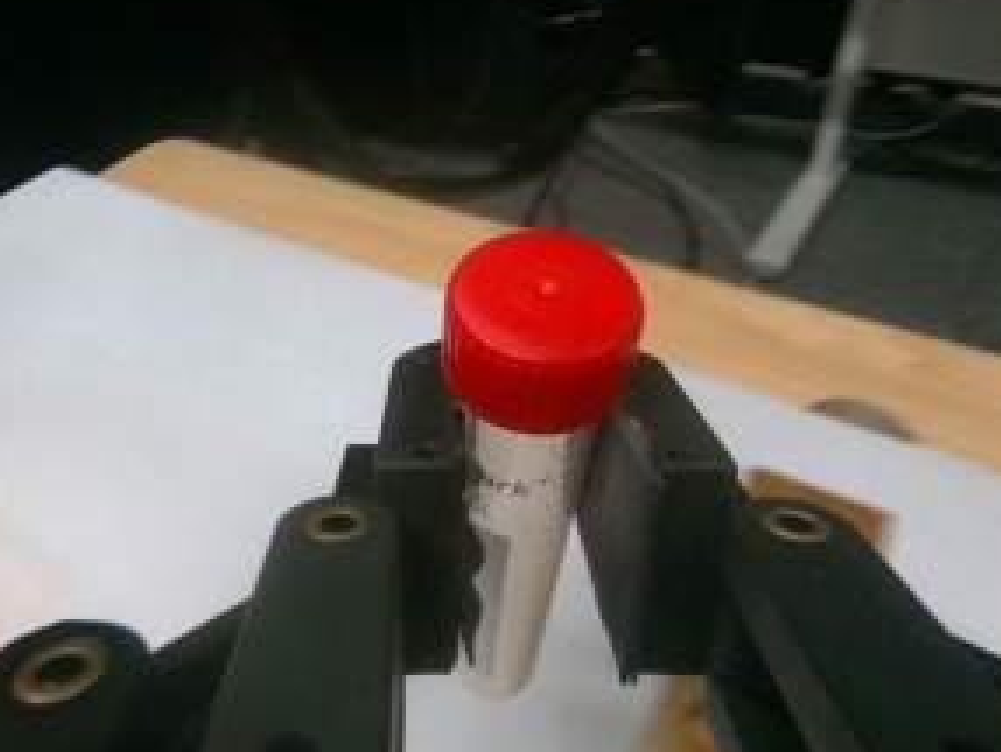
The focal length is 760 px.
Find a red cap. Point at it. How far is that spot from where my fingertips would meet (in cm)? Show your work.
Where the fingertips would meet: pixel (506, 410), depth ≈ 11.2 cm
Red cap: pixel (544, 323), depth ≈ 6.9 cm
Forward = object depth - fingertip depth = 6.9 - 11.2 = -4.3 cm
Right of the fingertips ≈ 0.0 cm
Down from the fingertips ≈ -1.0 cm
Total distance = √(forward² + right² + down²) = √((-4.3)² + 0.0² + (-1.0)²) = 4.4 cm
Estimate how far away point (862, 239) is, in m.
1.44
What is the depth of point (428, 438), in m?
0.08
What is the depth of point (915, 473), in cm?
29.9
